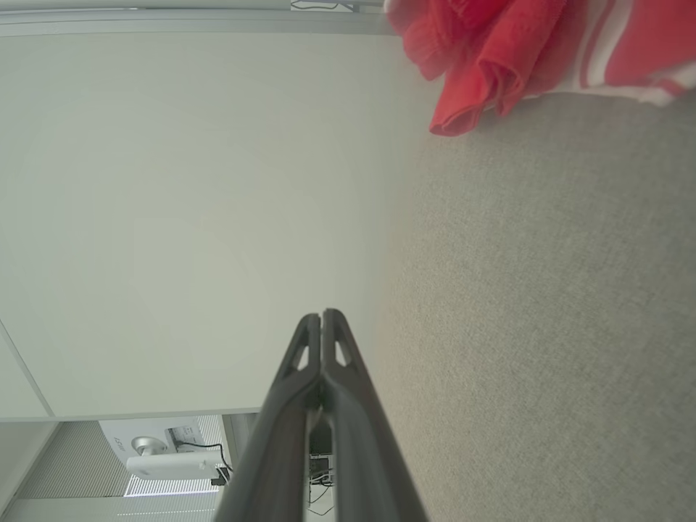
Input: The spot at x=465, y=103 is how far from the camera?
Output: approximately 18.7 cm
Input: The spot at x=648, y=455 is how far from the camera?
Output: approximately 14.2 cm
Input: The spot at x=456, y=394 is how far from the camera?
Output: approximately 27.3 cm
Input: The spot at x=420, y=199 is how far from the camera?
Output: approximately 34.6 cm
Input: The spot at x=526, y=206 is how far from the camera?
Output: approximately 20.2 cm
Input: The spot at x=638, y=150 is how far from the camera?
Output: approximately 14.5 cm
